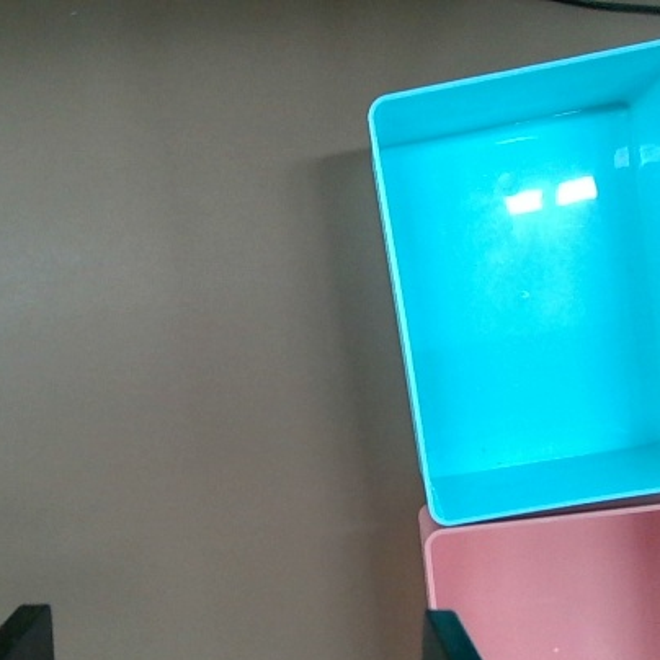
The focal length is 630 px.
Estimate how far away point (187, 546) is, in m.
0.603
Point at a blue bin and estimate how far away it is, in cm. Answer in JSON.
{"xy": [554, 208], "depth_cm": 55.0}
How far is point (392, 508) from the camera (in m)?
0.586
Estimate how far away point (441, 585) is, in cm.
58.7
